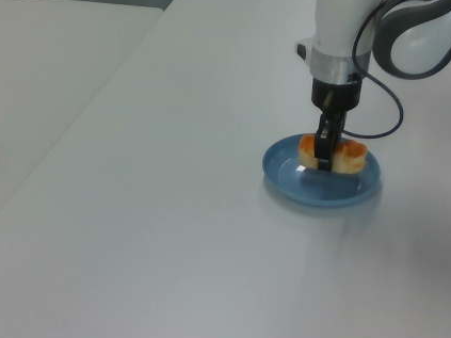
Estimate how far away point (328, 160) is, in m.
1.080
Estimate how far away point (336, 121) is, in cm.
103.2
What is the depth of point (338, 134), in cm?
105.2
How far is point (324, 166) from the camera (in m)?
1.093
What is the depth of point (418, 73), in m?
0.851
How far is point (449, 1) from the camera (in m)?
0.803
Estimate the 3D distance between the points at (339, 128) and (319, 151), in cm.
5.0
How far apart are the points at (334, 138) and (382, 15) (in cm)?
24.3
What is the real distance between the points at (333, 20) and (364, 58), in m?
0.081
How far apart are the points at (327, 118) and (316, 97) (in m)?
0.039
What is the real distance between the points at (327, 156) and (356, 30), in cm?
21.9
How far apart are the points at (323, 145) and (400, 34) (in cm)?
25.2
